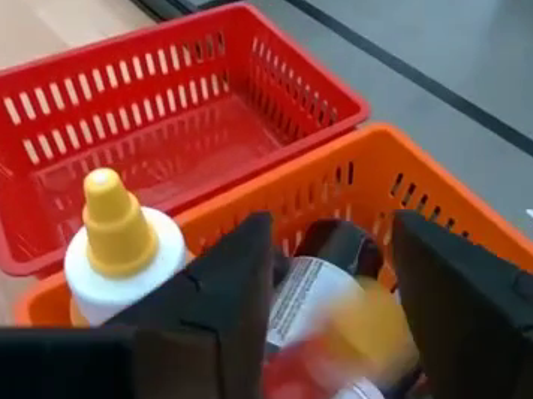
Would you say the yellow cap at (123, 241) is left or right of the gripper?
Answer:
left
